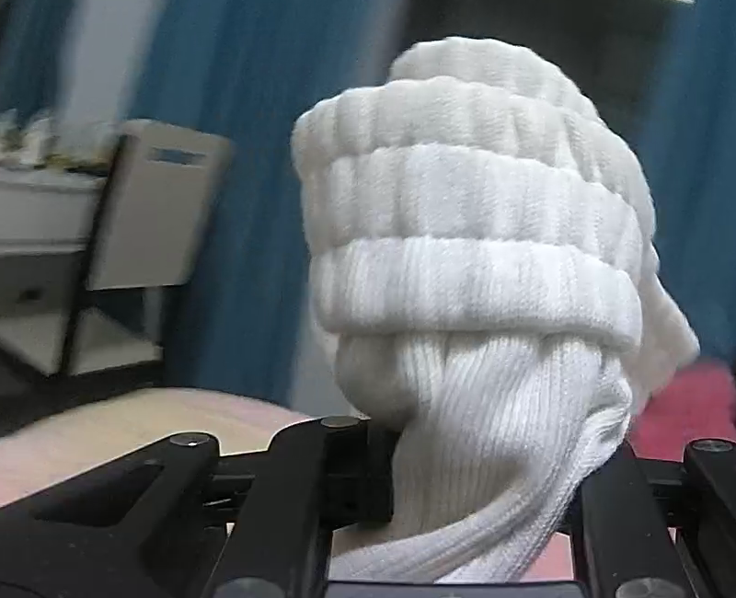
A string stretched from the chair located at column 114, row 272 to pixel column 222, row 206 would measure 0.60 m.
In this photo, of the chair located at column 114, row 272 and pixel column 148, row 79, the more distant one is pixel column 148, row 79.
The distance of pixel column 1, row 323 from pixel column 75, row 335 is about 0.38 m.
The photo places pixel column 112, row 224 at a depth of 1.39 m.
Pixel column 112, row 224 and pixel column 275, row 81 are 0.76 m apart.
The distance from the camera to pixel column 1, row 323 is 1.64 m.
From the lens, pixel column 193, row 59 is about 2.05 m away.
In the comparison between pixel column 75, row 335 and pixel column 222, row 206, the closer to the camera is pixel column 75, row 335.
